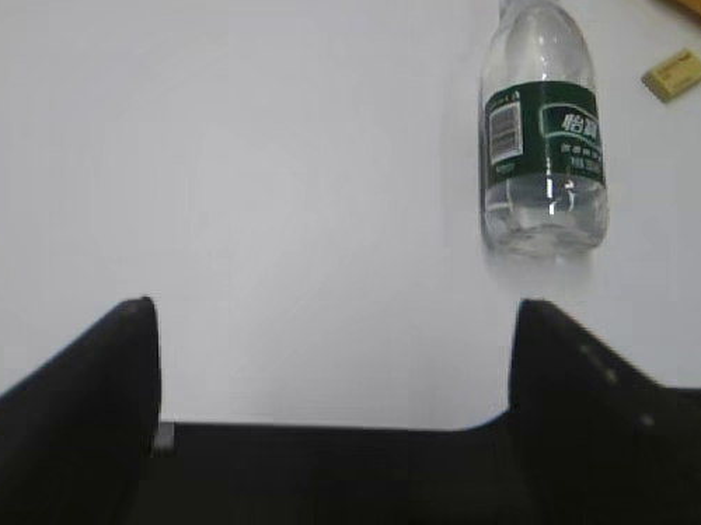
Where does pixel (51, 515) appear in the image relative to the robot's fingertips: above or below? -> Below.
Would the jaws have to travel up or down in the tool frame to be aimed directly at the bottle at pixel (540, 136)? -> Down.
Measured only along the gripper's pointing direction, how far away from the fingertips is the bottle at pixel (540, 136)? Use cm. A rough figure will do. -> Around 23 centimetres.
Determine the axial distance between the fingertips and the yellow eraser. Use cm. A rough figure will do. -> Around 31 centimetres.
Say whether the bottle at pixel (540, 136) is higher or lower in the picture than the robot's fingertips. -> Higher.
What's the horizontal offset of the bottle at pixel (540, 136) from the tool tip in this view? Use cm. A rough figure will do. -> Right: 11 centimetres.
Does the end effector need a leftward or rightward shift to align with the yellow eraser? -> Right.
